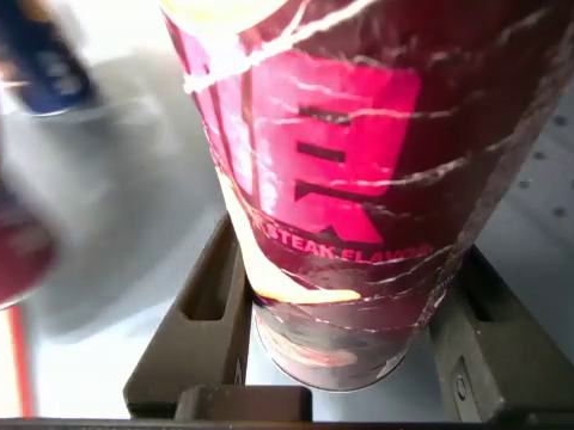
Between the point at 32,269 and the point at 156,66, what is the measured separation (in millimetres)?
247

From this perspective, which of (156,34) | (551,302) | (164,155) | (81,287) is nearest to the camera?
(551,302)

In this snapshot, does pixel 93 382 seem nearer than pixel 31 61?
Yes

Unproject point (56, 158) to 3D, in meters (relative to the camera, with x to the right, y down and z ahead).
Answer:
(-0.186, -0.046, 0.325)

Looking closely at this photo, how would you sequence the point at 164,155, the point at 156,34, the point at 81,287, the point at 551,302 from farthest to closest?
the point at 156,34 → the point at 164,155 → the point at 81,287 → the point at 551,302

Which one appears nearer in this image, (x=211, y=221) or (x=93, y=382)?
(x=93, y=382)

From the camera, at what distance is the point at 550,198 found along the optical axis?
21.1cm

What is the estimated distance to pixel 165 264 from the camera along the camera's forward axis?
0.829ft

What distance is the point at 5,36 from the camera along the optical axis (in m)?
0.295

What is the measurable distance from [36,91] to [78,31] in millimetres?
150

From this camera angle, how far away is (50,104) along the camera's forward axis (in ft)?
1.136

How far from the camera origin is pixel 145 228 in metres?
0.271

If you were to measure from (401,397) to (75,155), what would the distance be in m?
0.296

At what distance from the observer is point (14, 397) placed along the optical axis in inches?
8.69

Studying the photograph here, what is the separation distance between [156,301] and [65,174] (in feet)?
0.475

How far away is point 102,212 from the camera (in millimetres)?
285

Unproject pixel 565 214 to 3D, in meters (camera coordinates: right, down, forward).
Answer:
(0.153, 0.000, 0.206)

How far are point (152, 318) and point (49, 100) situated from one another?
22.8 centimetres

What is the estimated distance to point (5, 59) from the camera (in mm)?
308

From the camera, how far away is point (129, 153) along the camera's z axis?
316mm

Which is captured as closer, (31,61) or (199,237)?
(199,237)

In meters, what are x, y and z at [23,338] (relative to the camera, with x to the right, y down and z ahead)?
(-0.156, 0.073, 0.238)

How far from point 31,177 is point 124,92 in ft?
0.355
